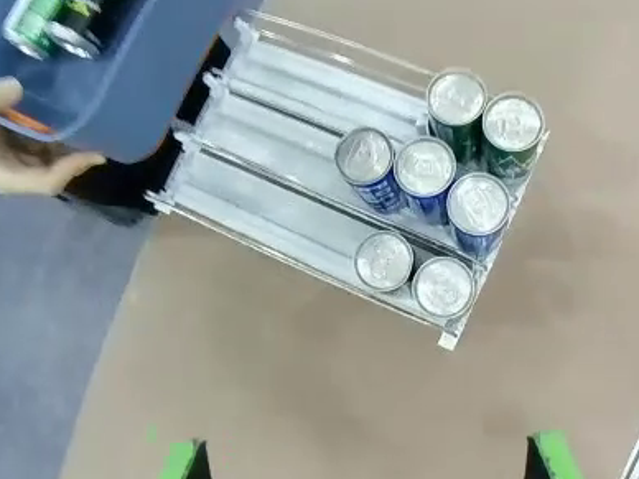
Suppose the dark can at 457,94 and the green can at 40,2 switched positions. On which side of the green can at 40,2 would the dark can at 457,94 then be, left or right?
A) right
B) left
B)
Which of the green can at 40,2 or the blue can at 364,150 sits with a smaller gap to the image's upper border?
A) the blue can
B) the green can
B)
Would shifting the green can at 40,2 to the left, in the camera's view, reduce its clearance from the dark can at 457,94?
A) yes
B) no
B)
